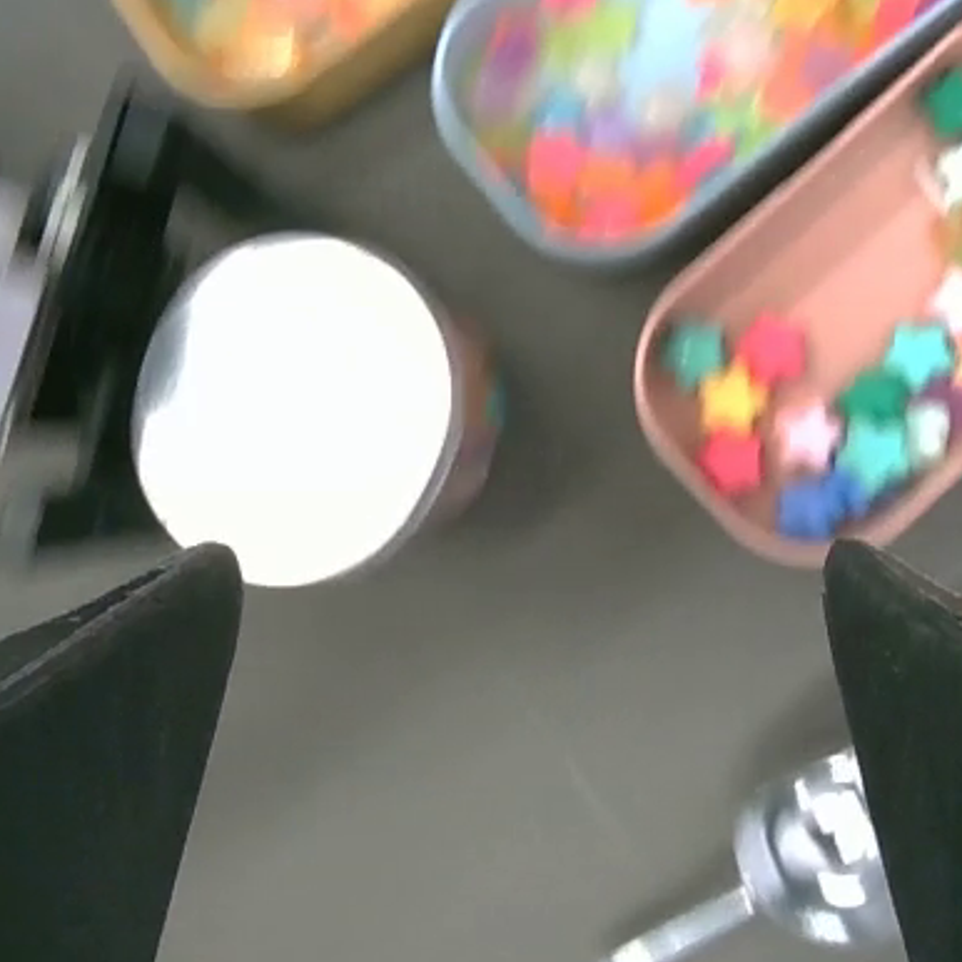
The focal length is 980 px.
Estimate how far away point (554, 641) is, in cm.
34.8
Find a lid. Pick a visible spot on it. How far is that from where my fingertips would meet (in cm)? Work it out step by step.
Where the fingertips would meet: pixel (531, 567), depth ≈ 14.9 cm
Lid: pixel (292, 424), depth ≈ 25.3 cm
Forward = object depth − fingertip depth = 25.3 − 14.9 = 10.4 cm
Right of the fingertips ≈ -6.4 cm
Down from the fingertips ≈ -2.3 cm
Straight-line distance = √(forward² + right² + down²) = √(10.4² + (-6.4)² + (-2.3)²) = 12.4 cm
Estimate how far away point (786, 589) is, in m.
0.341
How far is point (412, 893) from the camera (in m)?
0.350
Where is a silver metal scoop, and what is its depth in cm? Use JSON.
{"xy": [808, 856], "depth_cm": 30.9}
